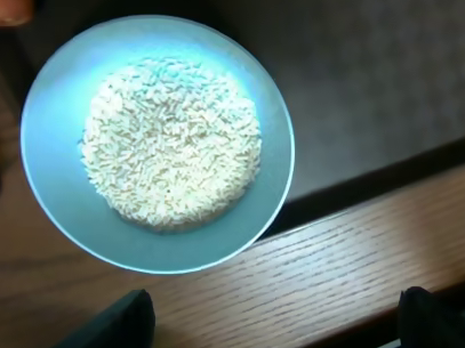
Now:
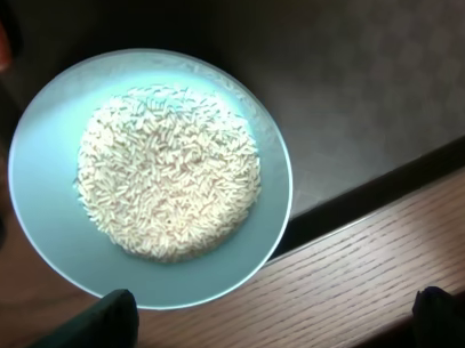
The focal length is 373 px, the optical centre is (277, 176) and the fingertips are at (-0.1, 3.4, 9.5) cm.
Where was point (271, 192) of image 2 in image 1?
[269, 173]
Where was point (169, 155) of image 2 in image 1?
[176, 126]
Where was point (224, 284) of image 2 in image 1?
[212, 257]
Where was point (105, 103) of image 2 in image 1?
[119, 69]
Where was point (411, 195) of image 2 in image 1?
[399, 192]
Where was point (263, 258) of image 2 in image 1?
[253, 236]
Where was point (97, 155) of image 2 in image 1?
[104, 119]
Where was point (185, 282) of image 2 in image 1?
[175, 251]
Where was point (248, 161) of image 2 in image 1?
[250, 141]
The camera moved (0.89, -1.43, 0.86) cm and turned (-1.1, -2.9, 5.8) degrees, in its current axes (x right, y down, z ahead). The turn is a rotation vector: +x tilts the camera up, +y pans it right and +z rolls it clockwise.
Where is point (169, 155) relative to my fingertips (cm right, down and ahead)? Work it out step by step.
Same point in image 1: (176, 126)
Lens distortion: small
Without the rotation = (176, 126) rotated by (1.1, 2.9, -5.8) degrees = (191, 129)
Disparity in y = 129 − 155 = -26 px
Pixels from centre = 129 − 176 = -47 px
Depth = (focal length × move down − pixels from centre × move ahead) / disparity = (373 × (-1.43) − (-47) × 0.86) / (-26) = (-533.39 − (-40.42)) / (-26) = -492.97 / (-26) = 19.0 cm
Right of the camera = (x − centre x) × depth / focal length = (169 − 277) × 19.0 / 373 = -5.5 cm
Down from the camera = (y − centre y) × depth / focal length = (155 − 176) × 19.0 / 373 = -1.1 cm
Offset = (right, down, depth) − fingertips = (-5.5, -1.1, 19.0) − (-0.1, 3.4, 9.5) = (-5.4, -4.5, 9.5) cm
Would the fingertips close on that exact spot? no
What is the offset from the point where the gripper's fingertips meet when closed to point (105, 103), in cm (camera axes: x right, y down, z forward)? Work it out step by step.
Same point in image 1: (119, 69)
Lens distortion: small
Without the rotation = (119, 69) rotated by (1.1, 2.9, -5.8) degrees = (130, 79)
Disparity in x = 130 − 105 = 25 px
Pixels from centre = 130 − 277 = -147 px
Depth = (focal length × move right − pixels from centre × move ahead) / disparity = (373 × 0.89 − (-147) × 0.86) / 25 = (331.97 − (-126.42)) / 25 = 458.39 / 25 = 18.3 cm
Right of the camera = (x − centre x) × depth / focal length = (105 − 277) × 18.3 / 373 = -8.4 cm
Down from the camera = (y − centre y) × depth / focal length = (103 − 176) × 18.3 / 373 = -3.6 cm
Offset = (right, down, depth) − fingertips = (-8.4, -3.6, 18.3) − (-0.1, 3.4, 9.5) = (-8.3, -7.0, 8.8) cm
Would the fingertips close on that exact spot? no
